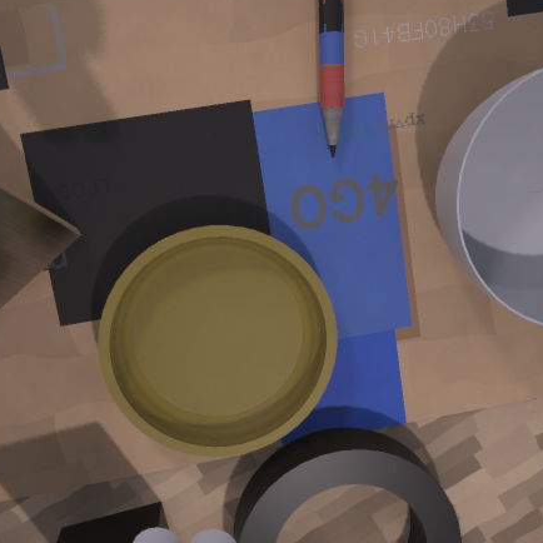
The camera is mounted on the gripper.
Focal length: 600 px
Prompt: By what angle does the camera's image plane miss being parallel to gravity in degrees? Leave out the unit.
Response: 77

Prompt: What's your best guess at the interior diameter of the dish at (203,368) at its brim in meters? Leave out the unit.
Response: 0.099

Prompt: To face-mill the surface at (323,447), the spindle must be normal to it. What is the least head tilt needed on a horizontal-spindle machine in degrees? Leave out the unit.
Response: 0

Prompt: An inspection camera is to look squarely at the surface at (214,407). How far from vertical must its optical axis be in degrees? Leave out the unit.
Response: 0

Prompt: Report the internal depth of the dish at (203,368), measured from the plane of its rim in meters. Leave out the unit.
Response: 0.014

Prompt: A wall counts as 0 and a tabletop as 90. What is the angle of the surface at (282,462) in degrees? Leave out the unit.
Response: 0

